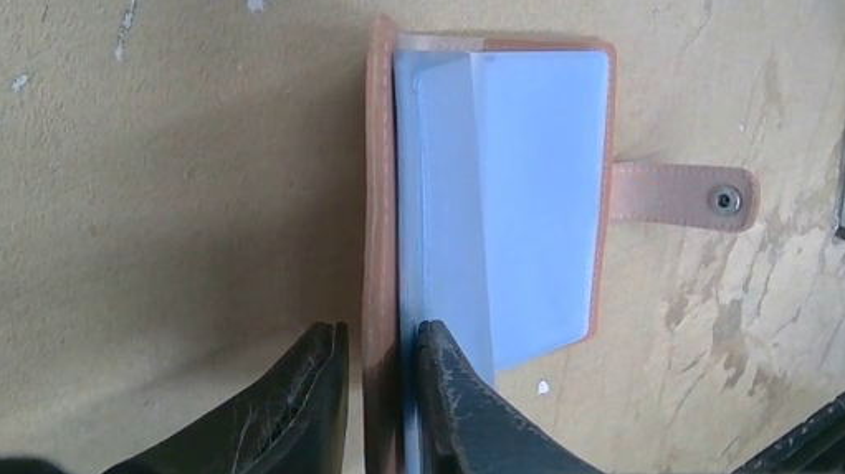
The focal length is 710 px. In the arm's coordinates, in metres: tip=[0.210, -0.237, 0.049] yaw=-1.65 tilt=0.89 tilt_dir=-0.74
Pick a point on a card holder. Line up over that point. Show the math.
Card holder: at (498, 187)
Going straight down, the gripper lands at: (382, 338)
Gap right in the image ≈ 0.056 m
Gap up in the image ≈ 0.025 m
Image right, in the arm's axes = (cos(yaw), sin(yaw)) = (cos(-1.65), sin(-1.65)) = (-0.079, -0.997)
Image up, in the arm's axes = (-sin(yaw), cos(yaw)) = (0.997, -0.079)
Move = gap right × image right + gap up × image up = 0.056 × (-0.079, -0.997) + 0.025 × (0.997, -0.079) = (0.021, -0.058) m
Target = tip + move = (0.210, -0.237) + (0.021, -0.058) = (0.231, -0.295) m
Length of the move = √(0.021² + (-0.058)²) = 0.062 m
Already lined up (within 0.02 m)? 0.062 ≥ 0.02, so no
